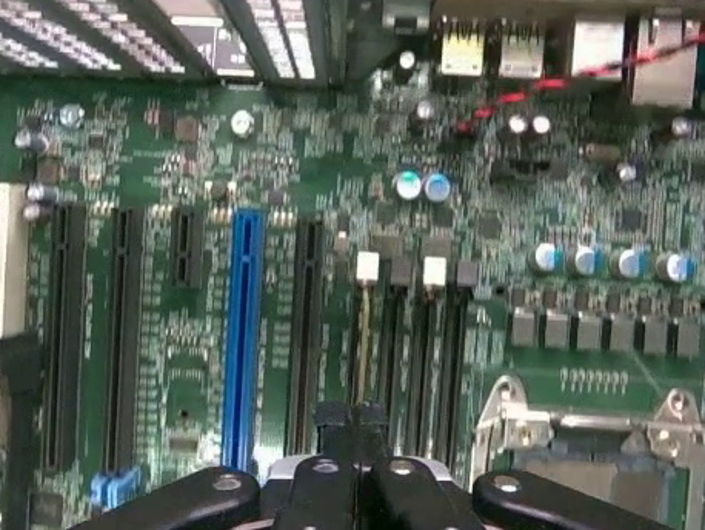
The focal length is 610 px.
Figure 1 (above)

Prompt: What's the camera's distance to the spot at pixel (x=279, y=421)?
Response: 20.6 centimeters

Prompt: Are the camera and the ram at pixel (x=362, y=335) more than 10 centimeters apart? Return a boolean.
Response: true

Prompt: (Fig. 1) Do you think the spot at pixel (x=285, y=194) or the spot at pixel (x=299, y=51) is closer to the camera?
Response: the spot at pixel (x=299, y=51)

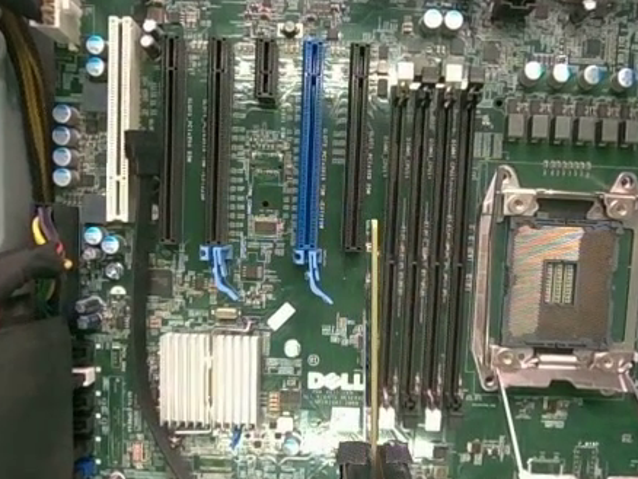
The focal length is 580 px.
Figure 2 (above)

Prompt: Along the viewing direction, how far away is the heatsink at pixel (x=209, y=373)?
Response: 25.6 centimeters

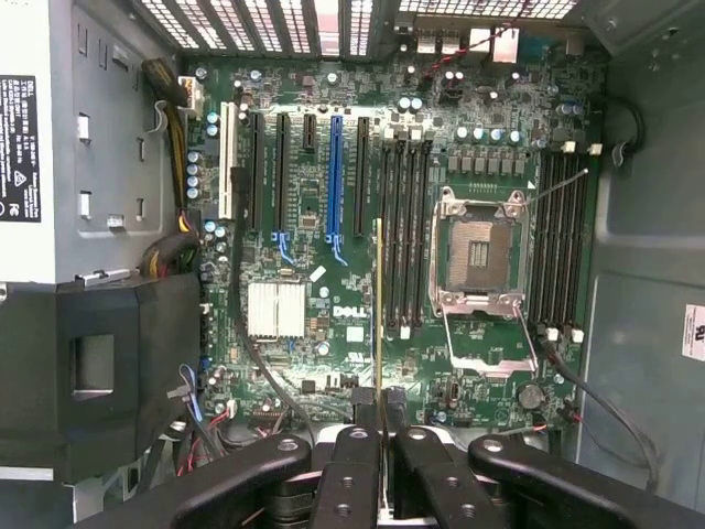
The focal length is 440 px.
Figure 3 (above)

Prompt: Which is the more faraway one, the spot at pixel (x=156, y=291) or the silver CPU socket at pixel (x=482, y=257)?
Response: the silver CPU socket at pixel (x=482, y=257)

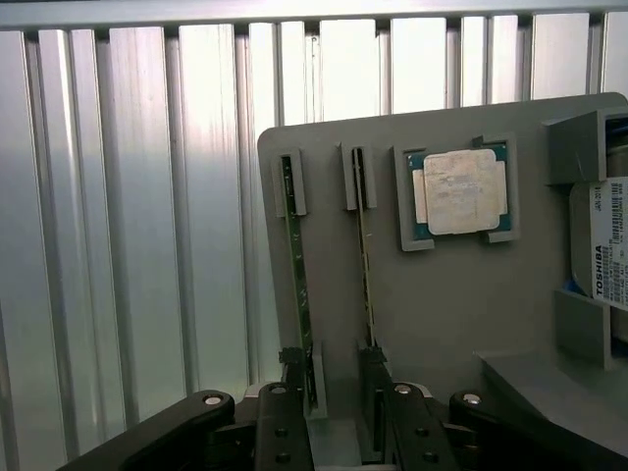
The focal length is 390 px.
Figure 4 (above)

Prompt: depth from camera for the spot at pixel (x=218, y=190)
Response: 22.6 centimeters

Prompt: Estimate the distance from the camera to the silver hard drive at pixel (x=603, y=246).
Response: 18.6 centimeters

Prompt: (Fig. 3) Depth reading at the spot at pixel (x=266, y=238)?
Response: 34.2 centimeters

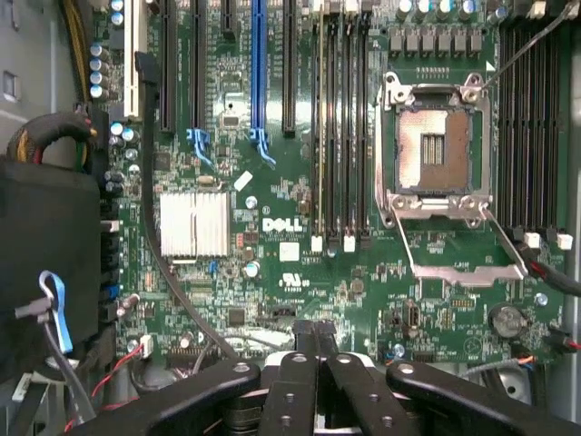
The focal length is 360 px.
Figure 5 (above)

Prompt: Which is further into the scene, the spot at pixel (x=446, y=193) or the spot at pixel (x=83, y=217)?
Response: the spot at pixel (x=446, y=193)

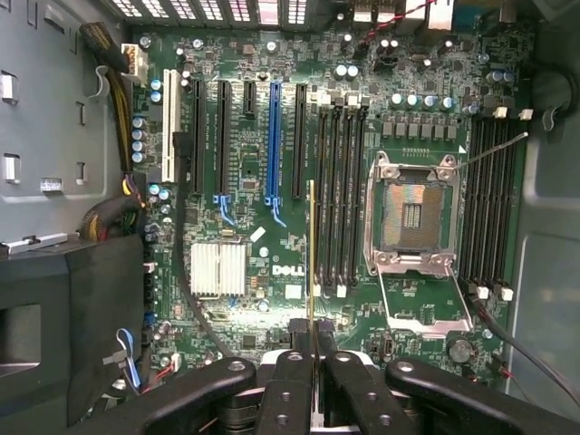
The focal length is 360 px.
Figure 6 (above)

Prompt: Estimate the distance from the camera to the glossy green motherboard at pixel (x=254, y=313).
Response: 30.3 centimeters

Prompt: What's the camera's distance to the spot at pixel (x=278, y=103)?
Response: 28.2 centimeters

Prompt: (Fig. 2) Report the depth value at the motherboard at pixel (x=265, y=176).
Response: 26.2 centimeters

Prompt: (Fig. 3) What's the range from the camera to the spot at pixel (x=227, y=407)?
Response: 35.0 centimeters

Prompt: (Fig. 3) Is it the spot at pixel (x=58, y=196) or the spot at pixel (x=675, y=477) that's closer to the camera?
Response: the spot at pixel (x=58, y=196)

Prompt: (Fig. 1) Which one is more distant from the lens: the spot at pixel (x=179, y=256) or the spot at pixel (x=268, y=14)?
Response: the spot at pixel (x=179, y=256)

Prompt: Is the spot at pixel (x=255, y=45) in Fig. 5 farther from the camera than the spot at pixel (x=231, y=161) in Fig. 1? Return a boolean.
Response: true

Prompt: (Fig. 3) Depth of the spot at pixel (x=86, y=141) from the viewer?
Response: 21.8 centimeters

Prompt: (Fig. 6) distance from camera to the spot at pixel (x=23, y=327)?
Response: 17.0 centimeters

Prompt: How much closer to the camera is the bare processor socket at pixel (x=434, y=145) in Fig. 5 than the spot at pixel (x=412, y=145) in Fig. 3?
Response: 8.9 centimeters

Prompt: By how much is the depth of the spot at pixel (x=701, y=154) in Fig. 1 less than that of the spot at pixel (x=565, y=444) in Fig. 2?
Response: 5.9 centimeters

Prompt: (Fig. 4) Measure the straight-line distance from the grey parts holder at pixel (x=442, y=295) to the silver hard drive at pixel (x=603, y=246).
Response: 8.2 centimeters

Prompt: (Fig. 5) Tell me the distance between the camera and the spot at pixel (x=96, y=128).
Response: 22.5 centimeters

